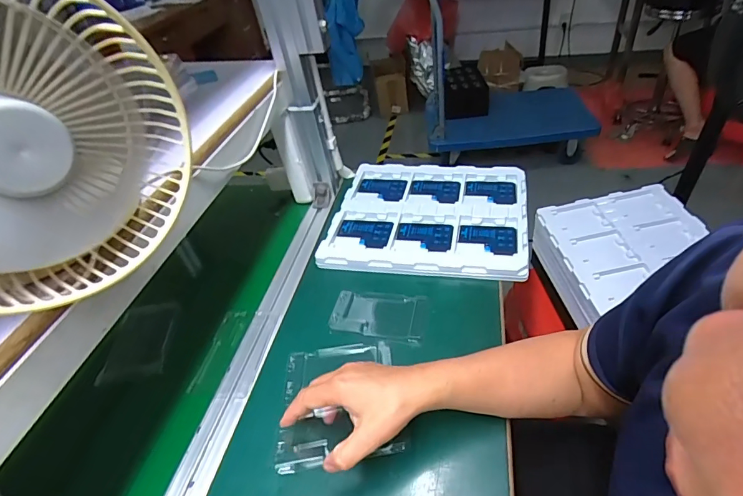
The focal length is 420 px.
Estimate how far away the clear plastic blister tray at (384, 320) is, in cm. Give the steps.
Endpoints: (332, 310), (427, 321)
Physical size: about 13.1 cm
Size in pixels = sqrt((427 - 332)^2 + (321 - 310)^2) = 96 px
Distance = focal length * physical size / size in pixels = 420 * 13.1 / 96 = 57.3 cm
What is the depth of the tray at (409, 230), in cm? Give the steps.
Endpoints: (315, 251), (529, 258)
Physical size: about 36.1 cm
Size in pixels = sqrt((529 - 315)^2 + (258 - 251)^2) = 214 px
Distance = focal length * physical size / size in pixels = 420 * 36.1 / 214 = 70.9 cm
